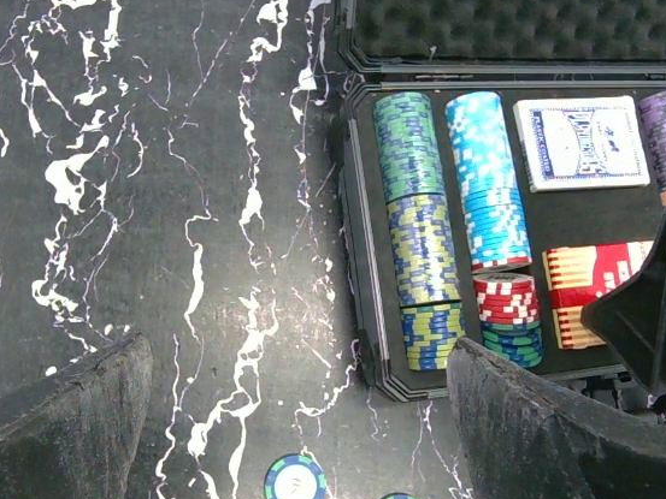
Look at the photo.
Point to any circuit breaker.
I can't spot any circuit breaker.

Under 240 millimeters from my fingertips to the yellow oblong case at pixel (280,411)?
There isn't a yellow oblong case in this view.

